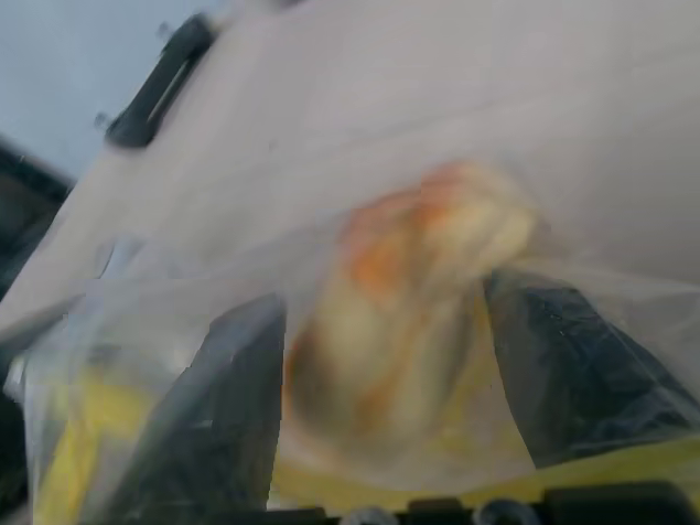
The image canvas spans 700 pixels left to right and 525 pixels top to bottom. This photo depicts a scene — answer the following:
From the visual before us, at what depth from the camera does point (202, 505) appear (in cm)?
6.7

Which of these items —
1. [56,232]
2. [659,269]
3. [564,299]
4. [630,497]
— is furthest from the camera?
[56,232]

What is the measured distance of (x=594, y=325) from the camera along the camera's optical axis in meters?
0.069

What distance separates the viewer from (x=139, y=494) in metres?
0.063

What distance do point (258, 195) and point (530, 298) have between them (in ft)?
0.658

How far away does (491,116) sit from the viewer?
178 millimetres

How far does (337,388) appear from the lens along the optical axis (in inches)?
3.69

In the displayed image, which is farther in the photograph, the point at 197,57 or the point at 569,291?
the point at 197,57

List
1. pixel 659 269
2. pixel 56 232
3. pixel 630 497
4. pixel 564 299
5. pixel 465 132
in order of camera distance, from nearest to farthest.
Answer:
pixel 630 497
pixel 564 299
pixel 659 269
pixel 465 132
pixel 56 232

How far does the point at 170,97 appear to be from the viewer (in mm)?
453

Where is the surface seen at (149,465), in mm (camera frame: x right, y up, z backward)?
(-30, -31, -65)

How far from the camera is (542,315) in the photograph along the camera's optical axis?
0.075 metres

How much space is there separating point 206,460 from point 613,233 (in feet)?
0.403

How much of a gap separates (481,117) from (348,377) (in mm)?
133

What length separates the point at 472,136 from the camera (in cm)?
17.8

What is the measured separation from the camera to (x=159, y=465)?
0.066 metres

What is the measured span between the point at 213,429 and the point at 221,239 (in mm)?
195

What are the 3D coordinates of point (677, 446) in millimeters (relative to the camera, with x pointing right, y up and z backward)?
(48, -27, -63)

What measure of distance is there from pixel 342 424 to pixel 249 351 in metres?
0.028

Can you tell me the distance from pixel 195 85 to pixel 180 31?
0.134 metres

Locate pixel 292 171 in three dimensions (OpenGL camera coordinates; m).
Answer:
(-0.032, 0.051, -0.244)

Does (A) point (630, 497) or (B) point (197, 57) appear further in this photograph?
(B) point (197, 57)

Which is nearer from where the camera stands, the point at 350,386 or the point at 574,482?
the point at 574,482
